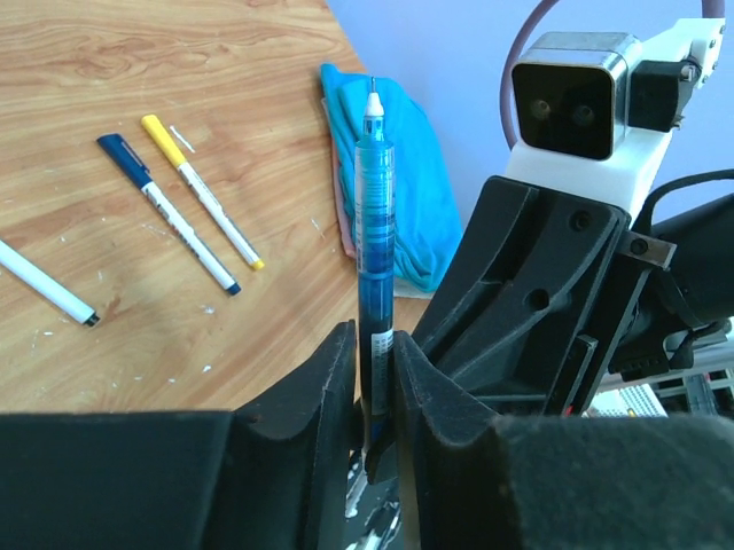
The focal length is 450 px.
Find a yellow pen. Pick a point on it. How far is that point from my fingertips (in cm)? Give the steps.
Where the fingertips would meet: at (371, 334), depth ≈ 14.9 cm
Yellow pen: at (151, 125), depth ≈ 33.3 cm
Forward = object depth - fingertip depth = 33.3 - 14.9 = 18.4 cm
Right of the fingertips ≈ -16.6 cm
Down from the fingertips ≈ -13.4 cm
Total distance = √(forward² + right² + down²) = √(18.4² + (-16.6)² + (-13.4)²) = 28.2 cm
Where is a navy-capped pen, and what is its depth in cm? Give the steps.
Location: (112, 143)
Edges: (105, 135), (239, 291)
Apparent size = √((239 - 105)² + (291 - 135)²) = 206 px
Physical size ≈ 14.0 cm
Distance from the camera = focal length × physical size / apparent size = 450 × 14.0 / 206 = 30.6 cm
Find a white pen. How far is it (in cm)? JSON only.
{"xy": [14, 262], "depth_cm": 23.9}
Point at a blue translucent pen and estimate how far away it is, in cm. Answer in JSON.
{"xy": [375, 151], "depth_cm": 10.1}
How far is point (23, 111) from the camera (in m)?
0.276
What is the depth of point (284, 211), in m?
0.423
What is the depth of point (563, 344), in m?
0.169
